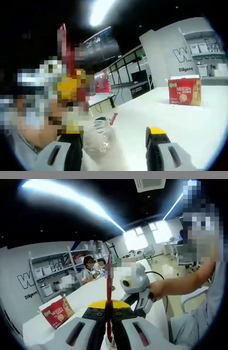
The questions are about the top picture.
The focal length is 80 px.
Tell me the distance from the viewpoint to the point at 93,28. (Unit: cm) 154.3 cm
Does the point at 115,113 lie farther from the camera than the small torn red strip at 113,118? yep
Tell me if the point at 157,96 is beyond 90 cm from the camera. nope
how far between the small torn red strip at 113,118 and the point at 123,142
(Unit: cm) 23.6 cm
